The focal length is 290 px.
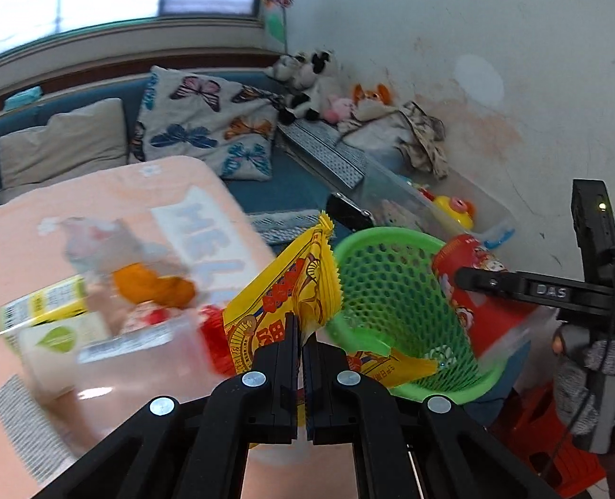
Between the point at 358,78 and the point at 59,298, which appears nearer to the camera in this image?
the point at 59,298

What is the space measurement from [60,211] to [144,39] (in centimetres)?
158.5

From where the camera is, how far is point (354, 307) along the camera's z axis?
0.504 metres

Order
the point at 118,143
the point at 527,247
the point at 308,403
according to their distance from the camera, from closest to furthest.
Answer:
the point at 308,403
the point at 527,247
the point at 118,143

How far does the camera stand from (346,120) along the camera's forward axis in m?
1.061

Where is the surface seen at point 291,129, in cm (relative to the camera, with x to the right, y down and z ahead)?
(-6.8, -53.3, 122.7)

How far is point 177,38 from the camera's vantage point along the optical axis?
4.341 feet

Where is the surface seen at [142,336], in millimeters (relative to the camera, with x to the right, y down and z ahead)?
(-106, 57, 162)

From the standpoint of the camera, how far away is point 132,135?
3.154 ft

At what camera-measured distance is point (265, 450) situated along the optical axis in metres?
0.195

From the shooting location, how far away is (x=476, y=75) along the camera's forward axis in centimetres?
69.8

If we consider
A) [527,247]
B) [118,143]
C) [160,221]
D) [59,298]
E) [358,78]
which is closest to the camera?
[59,298]

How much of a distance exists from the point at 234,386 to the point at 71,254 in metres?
0.288

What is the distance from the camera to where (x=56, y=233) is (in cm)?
31.1

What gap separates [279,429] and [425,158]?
99.6 cm

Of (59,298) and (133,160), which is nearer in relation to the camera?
(59,298)

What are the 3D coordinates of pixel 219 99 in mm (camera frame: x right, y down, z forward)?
(-346, -603, 1025)

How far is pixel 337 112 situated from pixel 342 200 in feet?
1.454

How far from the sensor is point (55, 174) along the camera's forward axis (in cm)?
75.4

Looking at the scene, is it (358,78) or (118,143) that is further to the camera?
(358,78)

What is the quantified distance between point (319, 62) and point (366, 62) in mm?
202

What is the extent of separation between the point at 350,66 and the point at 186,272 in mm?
1215

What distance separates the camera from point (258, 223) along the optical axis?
2.953 feet
